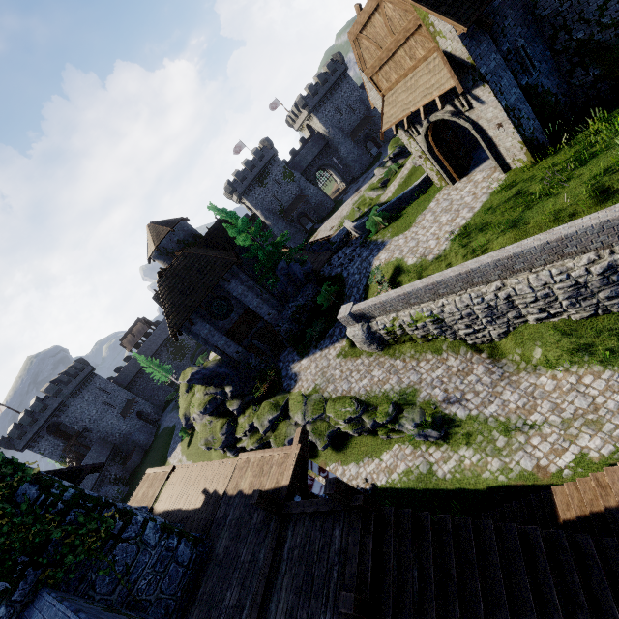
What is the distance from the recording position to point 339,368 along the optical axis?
1898cm

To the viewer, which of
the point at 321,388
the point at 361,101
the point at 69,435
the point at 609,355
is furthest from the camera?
the point at 361,101

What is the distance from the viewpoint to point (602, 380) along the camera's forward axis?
10.4 meters

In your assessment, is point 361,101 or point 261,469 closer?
point 261,469

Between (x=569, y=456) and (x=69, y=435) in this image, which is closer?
(x=569, y=456)

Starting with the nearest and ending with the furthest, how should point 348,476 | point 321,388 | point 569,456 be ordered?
point 569,456, point 348,476, point 321,388

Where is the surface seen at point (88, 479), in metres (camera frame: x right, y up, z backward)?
(-29.68, -22.79, -41.56)

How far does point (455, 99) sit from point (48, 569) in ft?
68.3

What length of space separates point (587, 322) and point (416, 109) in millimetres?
11141

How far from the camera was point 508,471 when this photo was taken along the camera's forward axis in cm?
1073

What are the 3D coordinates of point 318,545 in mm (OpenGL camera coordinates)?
(220, -5651, -7426)

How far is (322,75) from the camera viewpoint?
179 ft

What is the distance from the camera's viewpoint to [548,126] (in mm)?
12844

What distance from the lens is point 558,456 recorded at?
9.96 metres

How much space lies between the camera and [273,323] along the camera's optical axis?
2395cm

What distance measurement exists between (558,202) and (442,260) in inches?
181

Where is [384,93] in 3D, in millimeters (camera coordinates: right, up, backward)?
(3769, 10869, -15562)

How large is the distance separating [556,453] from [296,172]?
5795cm

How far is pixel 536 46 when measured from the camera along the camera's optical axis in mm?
11914

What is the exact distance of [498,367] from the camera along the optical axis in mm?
13281

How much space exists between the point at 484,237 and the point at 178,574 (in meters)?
16.4

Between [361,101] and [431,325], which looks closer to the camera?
[431,325]

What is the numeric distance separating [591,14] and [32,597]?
946 inches
